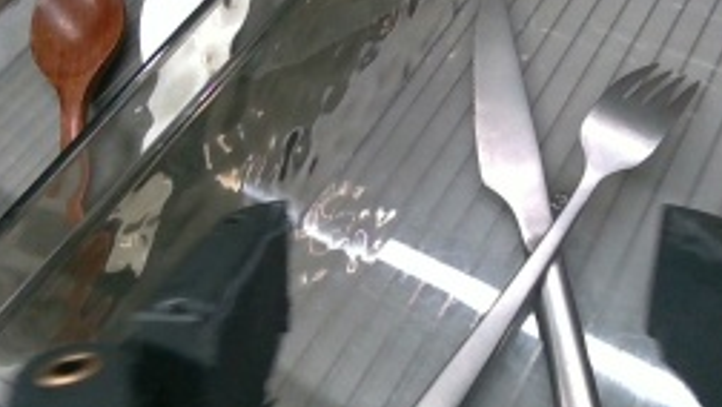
**Compute the depth difference, the point at (588, 12) minus the point at (156, 118). Roughly is fine. Say it as you would aloud.**
Seven centimetres.

**Compute the depth difference, the point at (482, 353) minus the point at (239, 239). Roughly is fine. Say it as you would aloud.**
Nine centimetres.

**Compute the depth difference, the point at (121, 73) minus the point at (330, 147). Roughly is fine. Say it as you would aloud.**
Five centimetres.

**The point at (156, 118) from the point at (348, 245), distance? Roughly is fine. Say it as you would aloud.**
Seven centimetres.

**What depth would a depth sensor at the camera report for the point at (348, 245)? Roughly is fine. Say it as you would aloud.**
Twenty-one centimetres.

**Between the point at (482, 353) and the point at (121, 73), what's the distance? Roughly is fine. Say it as you would aloud.**
Nineteen centimetres.

